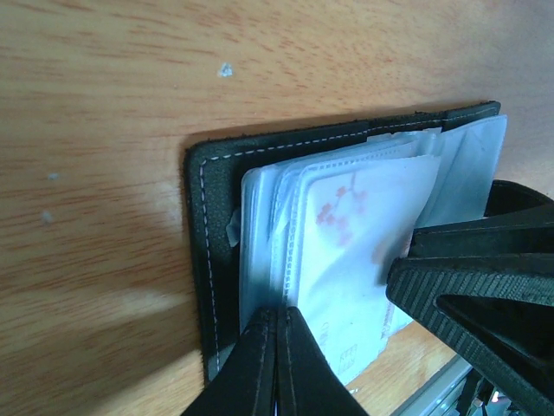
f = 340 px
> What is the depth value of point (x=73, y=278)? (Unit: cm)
~6.6 cm
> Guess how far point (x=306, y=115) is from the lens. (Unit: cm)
~8.9 cm
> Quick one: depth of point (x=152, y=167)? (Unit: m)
~0.068 m
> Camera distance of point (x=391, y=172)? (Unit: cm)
~10.1 cm
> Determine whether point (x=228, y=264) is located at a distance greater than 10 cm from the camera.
no
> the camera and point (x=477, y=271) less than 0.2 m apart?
yes
